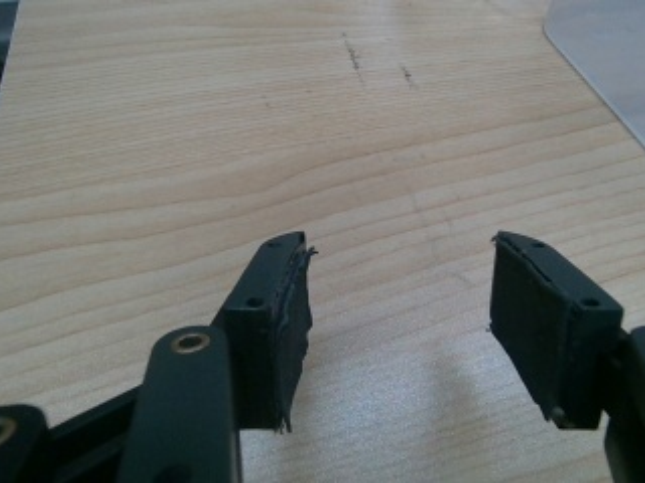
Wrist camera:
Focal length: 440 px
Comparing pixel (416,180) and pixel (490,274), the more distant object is pixel (416,180).
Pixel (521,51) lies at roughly 20.7 centimetres from the camera.
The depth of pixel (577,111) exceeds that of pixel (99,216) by 2.6 centimetres.
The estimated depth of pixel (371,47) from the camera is 20.9 centimetres.
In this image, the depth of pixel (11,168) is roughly 16.9 centimetres.
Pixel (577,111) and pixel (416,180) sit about 8.5 centimetres from each other.
